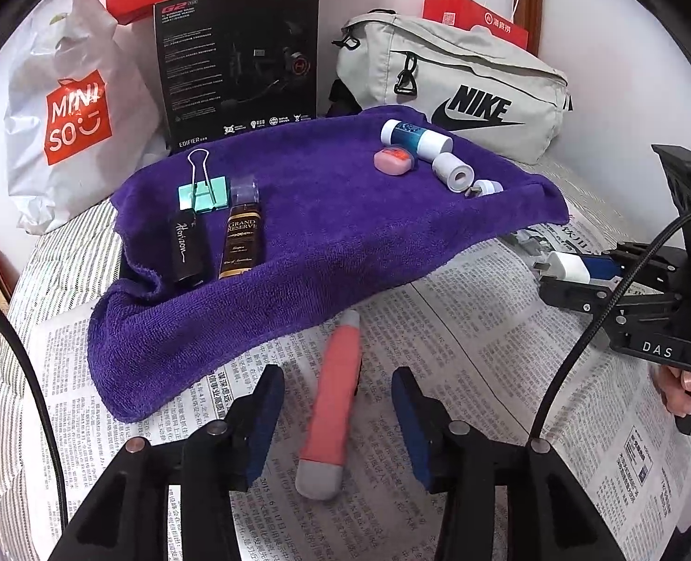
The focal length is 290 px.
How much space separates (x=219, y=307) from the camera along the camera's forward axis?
11.0 centimetres

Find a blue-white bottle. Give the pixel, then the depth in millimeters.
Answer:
[414,138], 270 millimeters

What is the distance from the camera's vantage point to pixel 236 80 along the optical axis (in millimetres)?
282

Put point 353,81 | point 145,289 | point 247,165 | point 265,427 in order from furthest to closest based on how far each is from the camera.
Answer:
point 353,81, point 247,165, point 145,289, point 265,427

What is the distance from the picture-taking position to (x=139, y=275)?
122mm

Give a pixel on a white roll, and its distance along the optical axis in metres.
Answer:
[454,173], 0.229 metres

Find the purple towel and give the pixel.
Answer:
(342,240)

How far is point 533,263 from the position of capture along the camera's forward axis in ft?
0.613

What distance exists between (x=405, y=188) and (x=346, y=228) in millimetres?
82

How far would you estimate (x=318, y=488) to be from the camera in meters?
0.083

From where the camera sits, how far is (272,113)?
0.340 m

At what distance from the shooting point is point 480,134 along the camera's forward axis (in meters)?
0.336

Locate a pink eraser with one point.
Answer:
(393,160)

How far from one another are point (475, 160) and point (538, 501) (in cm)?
30.4

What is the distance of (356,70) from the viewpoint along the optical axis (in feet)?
1.117

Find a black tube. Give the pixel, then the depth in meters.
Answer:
(187, 249), 0.157 meters

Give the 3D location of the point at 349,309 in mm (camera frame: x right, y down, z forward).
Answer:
(2, 15, 151)

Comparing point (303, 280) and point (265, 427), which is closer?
point (265, 427)

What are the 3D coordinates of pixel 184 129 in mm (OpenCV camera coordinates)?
(-210, -205, 295)

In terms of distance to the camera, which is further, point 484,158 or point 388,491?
point 484,158

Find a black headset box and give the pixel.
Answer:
(240,64)

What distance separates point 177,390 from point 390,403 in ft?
0.324

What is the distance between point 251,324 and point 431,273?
4.37 inches
